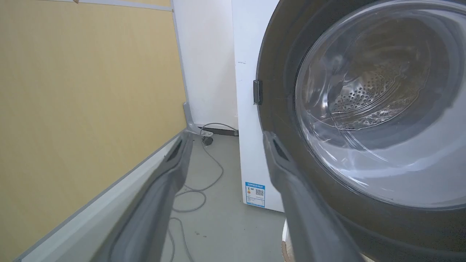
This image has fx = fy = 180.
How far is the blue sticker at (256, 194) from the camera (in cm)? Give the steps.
True size: about 6.7 cm
Endpoints: (246, 194), (264, 195)
Apparent size = sqrt((264 - 246)^2 + (195 - 194)^2) = 18 px
Depth = focal length * true size / apparent size = 180 * 6.7 / 18 = 67.0 cm
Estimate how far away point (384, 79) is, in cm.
39.9
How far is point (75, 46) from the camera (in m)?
0.576
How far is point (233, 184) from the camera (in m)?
0.820
